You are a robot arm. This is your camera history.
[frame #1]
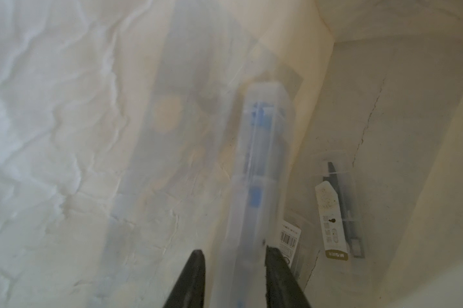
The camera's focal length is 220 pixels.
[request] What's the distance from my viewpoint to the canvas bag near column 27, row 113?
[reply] 6.3 cm
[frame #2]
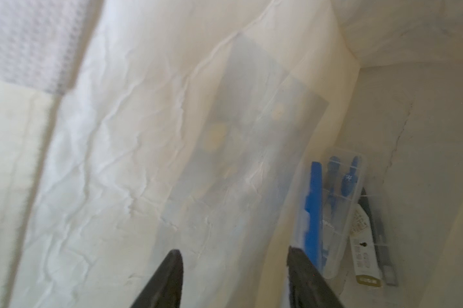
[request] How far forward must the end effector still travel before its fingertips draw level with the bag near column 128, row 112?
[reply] 1.0 cm
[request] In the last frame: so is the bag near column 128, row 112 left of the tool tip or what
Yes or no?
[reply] yes
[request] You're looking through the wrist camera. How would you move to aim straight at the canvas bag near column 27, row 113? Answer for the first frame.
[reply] 6.0 cm left; 6.6 cm up
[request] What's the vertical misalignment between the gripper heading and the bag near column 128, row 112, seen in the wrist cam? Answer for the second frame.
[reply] 6.1 cm up
